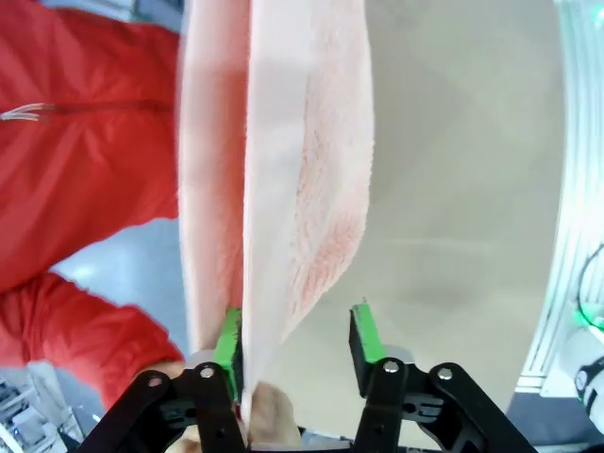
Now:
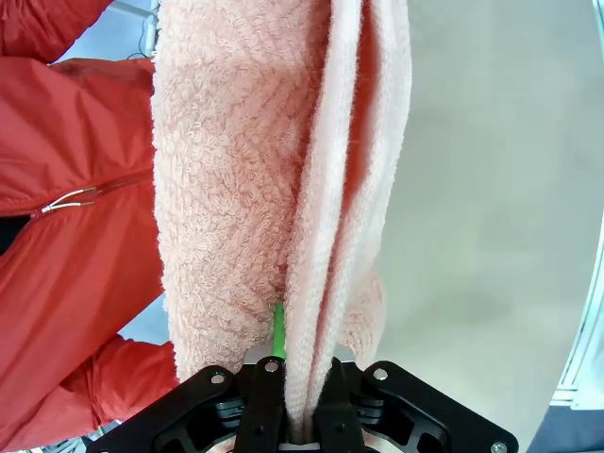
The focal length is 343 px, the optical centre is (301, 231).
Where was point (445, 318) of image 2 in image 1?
[405, 300]
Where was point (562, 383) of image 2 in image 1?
[530, 370]
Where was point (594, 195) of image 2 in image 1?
[553, 180]
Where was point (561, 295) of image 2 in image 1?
[521, 278]
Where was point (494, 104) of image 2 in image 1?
[452, 91]
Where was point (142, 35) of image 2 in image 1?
hidden
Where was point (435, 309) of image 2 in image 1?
[395, 291]
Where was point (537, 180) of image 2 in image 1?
[494, 165]
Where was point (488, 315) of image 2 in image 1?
[448, 297]
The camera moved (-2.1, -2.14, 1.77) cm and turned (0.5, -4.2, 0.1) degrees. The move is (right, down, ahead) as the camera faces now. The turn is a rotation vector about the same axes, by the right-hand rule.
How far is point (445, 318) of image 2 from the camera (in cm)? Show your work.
Same point in image 1: (405, 300)
Lens distortion: too large to triangulate
Depth by eye ≈ 49.4 cm
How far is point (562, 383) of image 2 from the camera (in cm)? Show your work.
Same point in image 1: (530, 370)
Lens distortion: too large to triangulate
Depth by eye ≈ 54.9 cm
